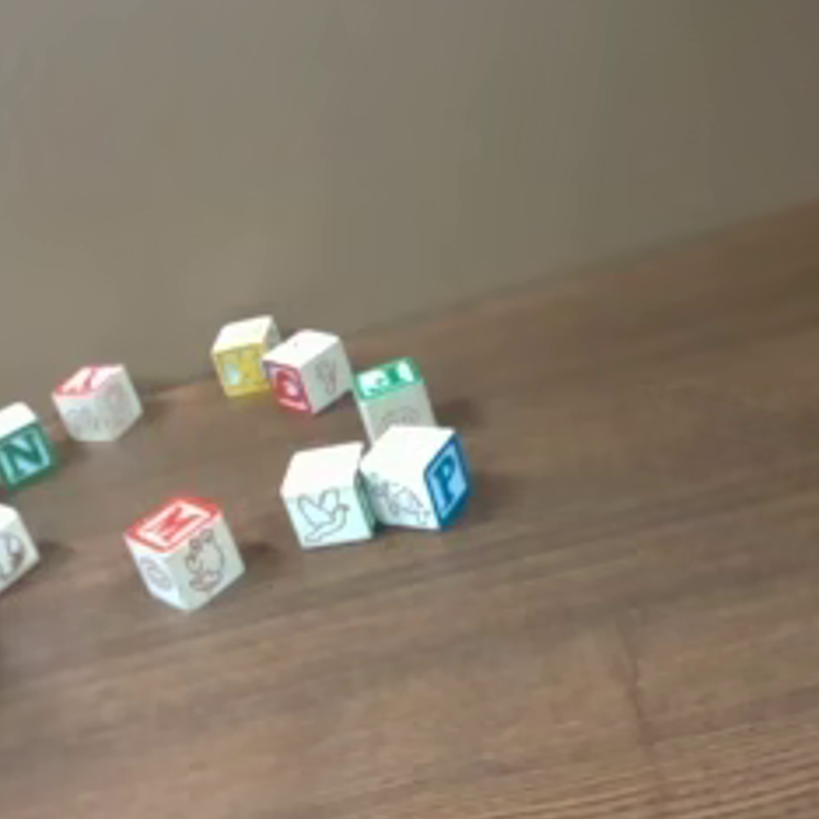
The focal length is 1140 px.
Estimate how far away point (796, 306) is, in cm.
53.2
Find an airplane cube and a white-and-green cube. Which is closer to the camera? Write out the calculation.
Airplane cube: pixel (183, 540), depth ~ 43.7 cm
White-and-green cube: pixel (393, 393), depth ~ 50.1 cm
Compare the depths: 43.7 < 50.1
Closer: airplane cube
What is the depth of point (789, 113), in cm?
61.2
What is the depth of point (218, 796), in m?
0.353
